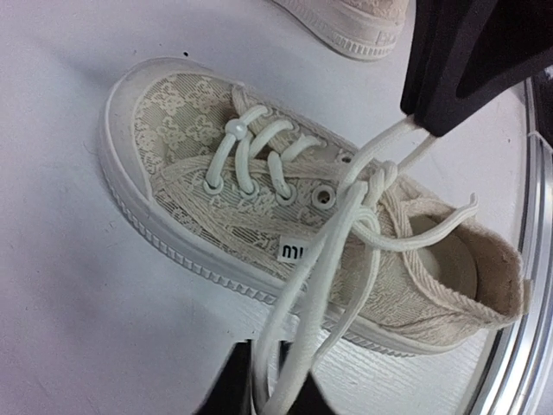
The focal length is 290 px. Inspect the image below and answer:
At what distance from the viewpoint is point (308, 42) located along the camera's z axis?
0.231 meters

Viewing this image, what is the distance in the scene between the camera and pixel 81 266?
0.145 m

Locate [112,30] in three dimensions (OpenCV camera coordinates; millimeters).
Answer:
(-138, -151, 204)

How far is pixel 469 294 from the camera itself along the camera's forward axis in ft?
0.429

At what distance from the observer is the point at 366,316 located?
0.371ft

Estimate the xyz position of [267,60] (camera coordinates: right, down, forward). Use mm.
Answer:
(-1, -112, 215)

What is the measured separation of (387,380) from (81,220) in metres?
0.213

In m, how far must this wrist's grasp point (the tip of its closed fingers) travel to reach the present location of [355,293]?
0.038

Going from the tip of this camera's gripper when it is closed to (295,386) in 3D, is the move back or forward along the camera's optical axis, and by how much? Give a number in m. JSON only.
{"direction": "back", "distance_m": 0.030}

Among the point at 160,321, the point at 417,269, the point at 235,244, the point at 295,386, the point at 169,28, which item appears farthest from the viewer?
the point at 169,28

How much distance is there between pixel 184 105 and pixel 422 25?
115mm

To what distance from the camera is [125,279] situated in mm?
148

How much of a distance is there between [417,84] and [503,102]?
0.326m

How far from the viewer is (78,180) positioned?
16.0cm

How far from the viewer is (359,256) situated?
0.103 m

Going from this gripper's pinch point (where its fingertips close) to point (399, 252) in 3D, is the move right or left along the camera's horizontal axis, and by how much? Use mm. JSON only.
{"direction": "right", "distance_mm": 46}

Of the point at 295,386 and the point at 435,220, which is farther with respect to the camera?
the point at 435,220

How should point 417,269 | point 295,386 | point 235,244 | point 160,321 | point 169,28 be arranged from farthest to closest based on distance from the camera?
point 169,28
point 160,321
point 235,244
point 417,269
point 295,386

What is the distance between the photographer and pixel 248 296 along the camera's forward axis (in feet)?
0.513

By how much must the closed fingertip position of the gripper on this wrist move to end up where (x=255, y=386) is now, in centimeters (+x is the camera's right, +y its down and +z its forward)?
(-0.4, 0.4, -1.7)

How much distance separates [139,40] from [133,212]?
0.531 ft

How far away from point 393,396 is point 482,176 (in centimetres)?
20.1

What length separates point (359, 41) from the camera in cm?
21.5

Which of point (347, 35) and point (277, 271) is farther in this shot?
point (347, 35)

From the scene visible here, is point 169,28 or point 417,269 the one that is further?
point 169,28

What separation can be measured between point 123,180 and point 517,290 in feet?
0.597

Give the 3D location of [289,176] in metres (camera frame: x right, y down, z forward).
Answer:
(0.008, -0.010, 0.115)
